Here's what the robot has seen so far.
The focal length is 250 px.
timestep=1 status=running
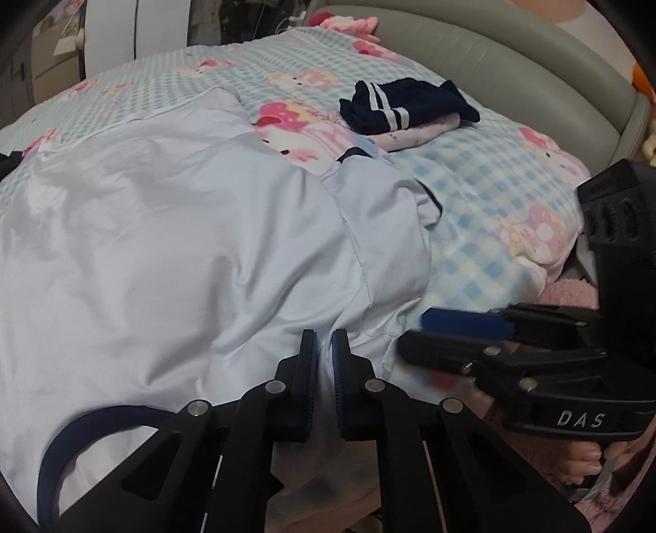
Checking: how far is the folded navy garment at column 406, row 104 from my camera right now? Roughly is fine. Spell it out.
Twenty-seven centimetres.

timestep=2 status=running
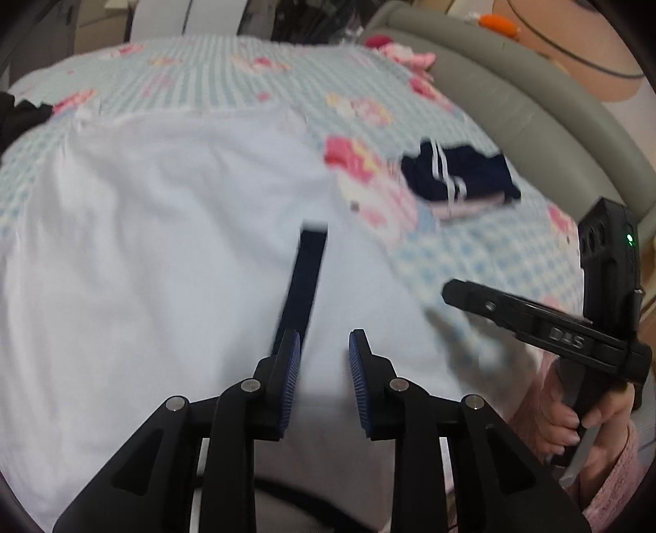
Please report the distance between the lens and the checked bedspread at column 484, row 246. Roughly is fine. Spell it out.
Twenty-nine centimetres.

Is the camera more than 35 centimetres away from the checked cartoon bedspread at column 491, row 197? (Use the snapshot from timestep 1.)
Nope.

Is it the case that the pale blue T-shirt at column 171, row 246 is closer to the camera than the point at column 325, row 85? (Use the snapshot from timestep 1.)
Yep.

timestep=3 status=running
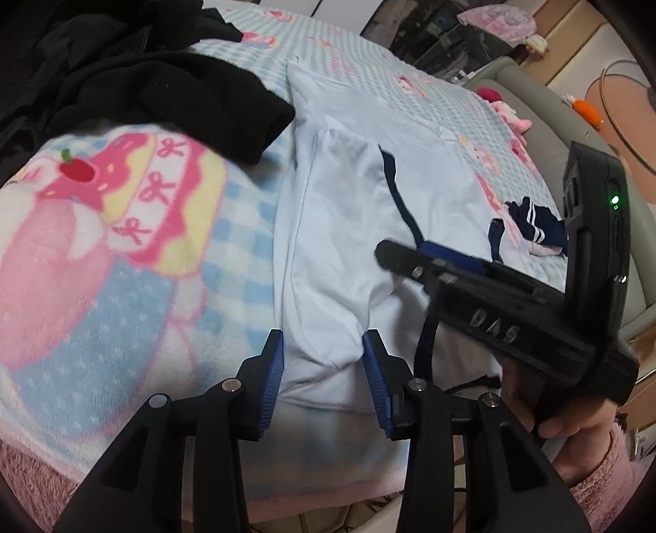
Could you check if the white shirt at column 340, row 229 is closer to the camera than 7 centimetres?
Nope.

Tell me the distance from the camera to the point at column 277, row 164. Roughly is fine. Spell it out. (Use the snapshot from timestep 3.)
Seventeen centimetres.

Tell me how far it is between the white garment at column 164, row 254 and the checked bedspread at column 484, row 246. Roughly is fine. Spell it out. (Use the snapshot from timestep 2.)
Thirty-five centimetres.

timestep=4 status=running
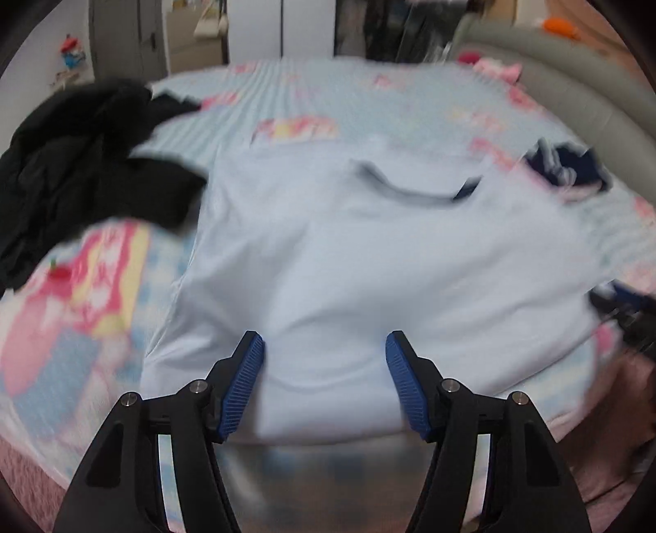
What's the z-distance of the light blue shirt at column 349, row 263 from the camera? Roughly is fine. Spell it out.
Thirteen centimetres.

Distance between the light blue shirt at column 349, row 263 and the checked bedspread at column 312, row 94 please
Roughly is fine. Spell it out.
Fifty-four centimetres.

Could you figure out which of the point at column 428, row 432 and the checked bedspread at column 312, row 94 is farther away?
The checked bedspread at column 312, row 94.

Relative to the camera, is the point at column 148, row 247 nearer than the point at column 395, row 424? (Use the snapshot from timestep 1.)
Nope.

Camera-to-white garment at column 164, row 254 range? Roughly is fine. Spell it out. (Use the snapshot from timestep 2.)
Fourteen centimetres.

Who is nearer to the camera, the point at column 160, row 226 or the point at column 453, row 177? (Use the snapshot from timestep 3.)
The point at column 160, row 226.

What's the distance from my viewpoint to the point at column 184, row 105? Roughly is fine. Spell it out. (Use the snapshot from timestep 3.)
Thirteen centimetres.

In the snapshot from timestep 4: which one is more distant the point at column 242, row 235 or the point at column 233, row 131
The point at column 233, row 131.

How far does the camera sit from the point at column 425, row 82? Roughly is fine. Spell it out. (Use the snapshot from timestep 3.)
Seventy-eight centimetres.

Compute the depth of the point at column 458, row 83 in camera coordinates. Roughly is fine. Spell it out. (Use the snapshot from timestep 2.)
Sixty centimetres.

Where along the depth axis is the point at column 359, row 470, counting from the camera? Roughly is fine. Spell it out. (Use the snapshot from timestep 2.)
Eleven centimetres.

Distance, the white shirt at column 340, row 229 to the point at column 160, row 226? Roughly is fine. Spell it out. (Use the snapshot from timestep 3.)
Ten centimetres.

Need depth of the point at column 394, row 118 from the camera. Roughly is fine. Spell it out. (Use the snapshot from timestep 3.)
Thirty-four centimetres.

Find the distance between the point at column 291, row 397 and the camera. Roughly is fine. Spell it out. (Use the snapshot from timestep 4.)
Ten centimetres.

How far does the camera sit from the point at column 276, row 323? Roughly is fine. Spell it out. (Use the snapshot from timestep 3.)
Twelve centimetres.

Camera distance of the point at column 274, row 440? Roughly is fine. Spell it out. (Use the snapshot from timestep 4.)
Nine centimetres.

